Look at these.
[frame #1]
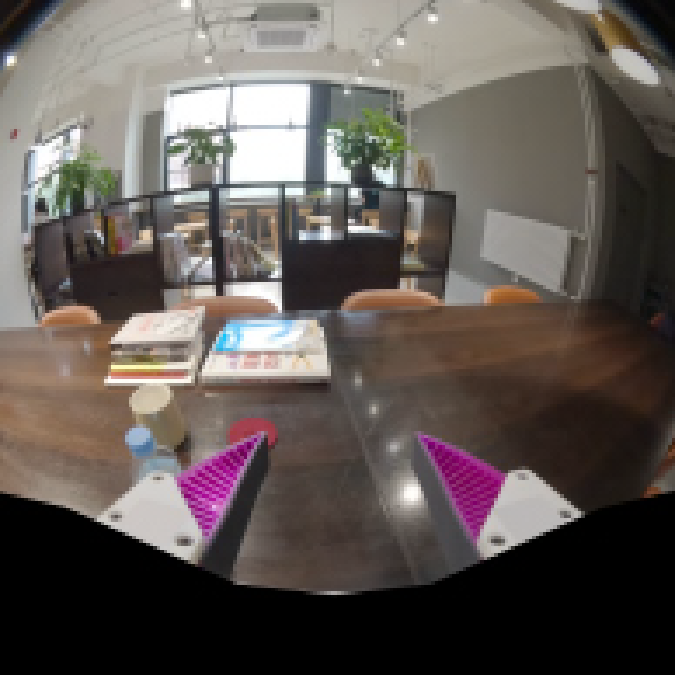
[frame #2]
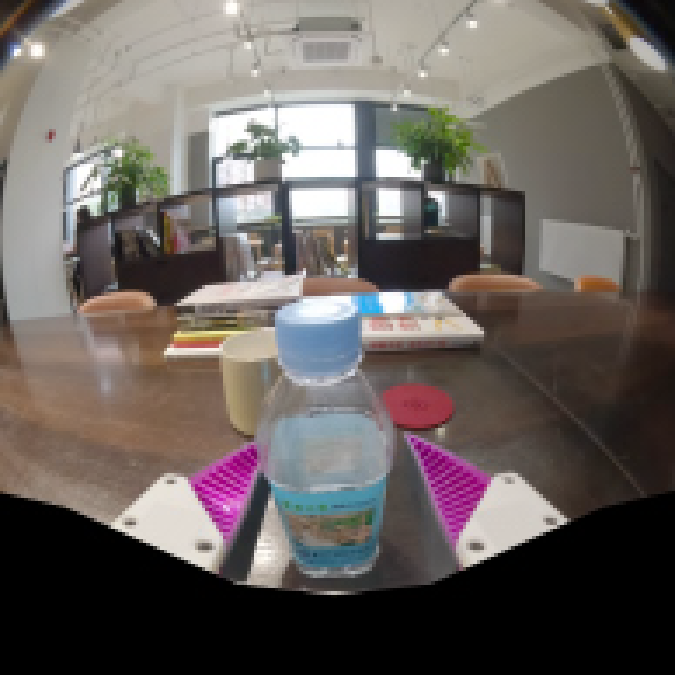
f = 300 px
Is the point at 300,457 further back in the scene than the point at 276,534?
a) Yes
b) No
b
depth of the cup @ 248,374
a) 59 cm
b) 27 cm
b
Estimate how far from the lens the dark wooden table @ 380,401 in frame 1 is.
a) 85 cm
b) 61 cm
b
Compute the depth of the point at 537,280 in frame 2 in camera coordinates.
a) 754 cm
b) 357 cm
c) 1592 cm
b
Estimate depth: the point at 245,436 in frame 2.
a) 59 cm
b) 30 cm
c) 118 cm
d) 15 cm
b
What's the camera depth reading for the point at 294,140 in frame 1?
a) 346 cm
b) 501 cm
b
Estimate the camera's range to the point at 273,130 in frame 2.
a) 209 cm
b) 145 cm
b
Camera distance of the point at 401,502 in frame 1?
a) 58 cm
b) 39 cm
b
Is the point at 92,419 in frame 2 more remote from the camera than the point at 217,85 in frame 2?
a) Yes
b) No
b
